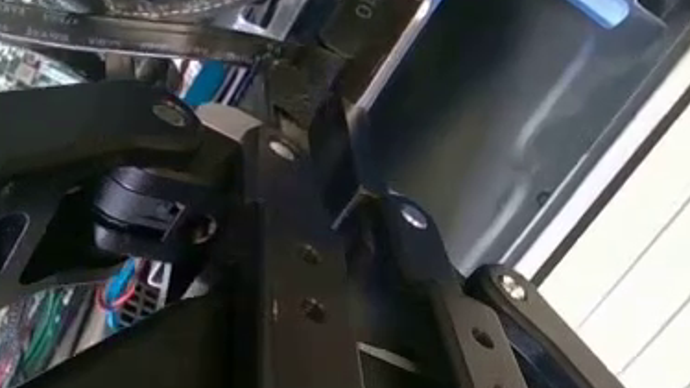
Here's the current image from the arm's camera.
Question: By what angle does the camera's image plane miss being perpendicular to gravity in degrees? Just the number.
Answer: 28

